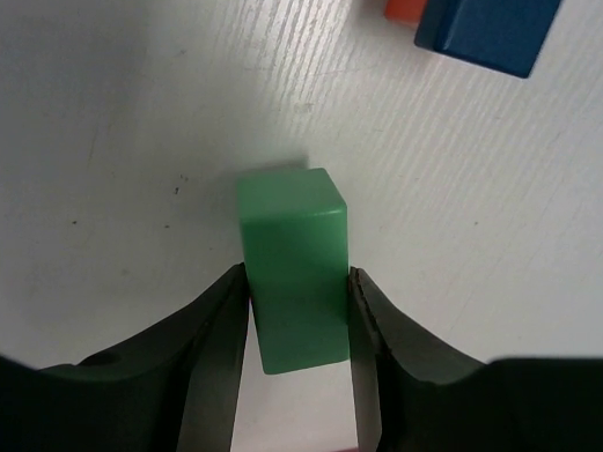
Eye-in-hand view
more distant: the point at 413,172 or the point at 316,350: the point at 413,172
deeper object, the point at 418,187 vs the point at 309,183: the point at 418,187
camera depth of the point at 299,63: 14.4 cm
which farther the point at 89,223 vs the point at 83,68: the point at 89,223
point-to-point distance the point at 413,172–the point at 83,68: 11.5 cm
